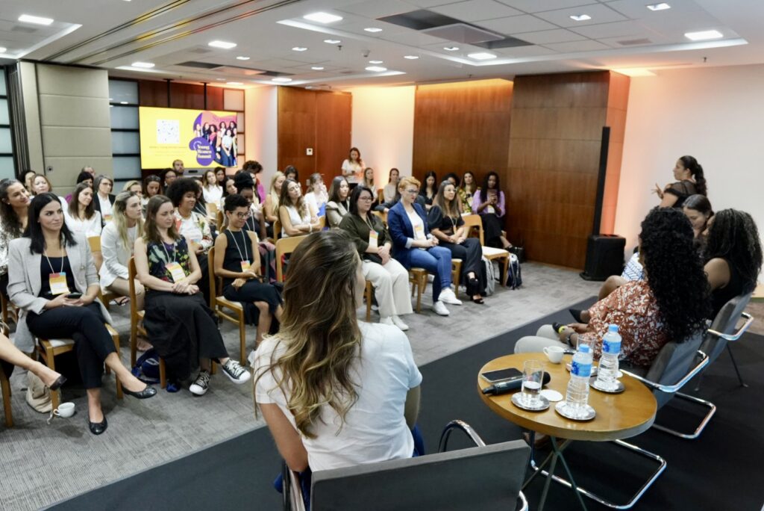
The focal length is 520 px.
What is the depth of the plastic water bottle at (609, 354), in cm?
232.6
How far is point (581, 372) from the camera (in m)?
2.102
